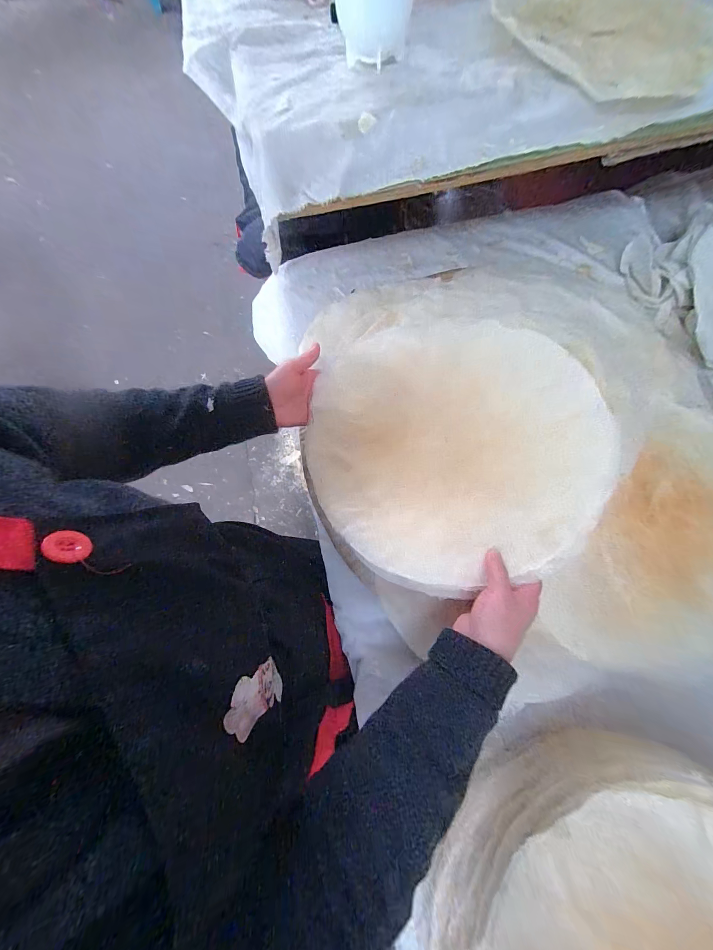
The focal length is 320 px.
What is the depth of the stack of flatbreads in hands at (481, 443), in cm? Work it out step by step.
Opposite edges: (305, 455), (620, 455)
Actual size ~ 40.8 cm
Size in pixels = 620 - 305 = 315 px
Distance from the camera = focal length * actual size / size in pixels = 320 * 40.8 / 315 = 41.4 cm
